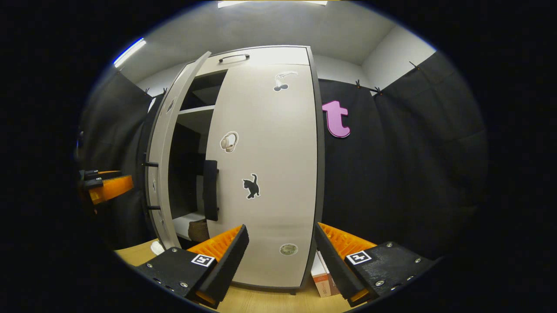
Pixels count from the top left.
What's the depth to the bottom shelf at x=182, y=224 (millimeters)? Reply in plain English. In camera coordinates, the bottom shelf at x=182, y=224 has a depth of 366 mm.
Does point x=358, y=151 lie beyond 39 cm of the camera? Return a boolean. True
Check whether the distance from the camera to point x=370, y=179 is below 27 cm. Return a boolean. False
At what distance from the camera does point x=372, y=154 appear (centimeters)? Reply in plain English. Along the camera's viewing axis, point x=372, y=154 is 68.2 cm out.
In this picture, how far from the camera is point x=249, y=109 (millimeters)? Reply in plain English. In this image, the depth of point x=249, y=109 is roughly 309 mm.
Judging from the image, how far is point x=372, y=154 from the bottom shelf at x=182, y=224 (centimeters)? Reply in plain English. From point x=372, y=154 to the bottom shelf at x=182, y=224 it is 100.3 cm.
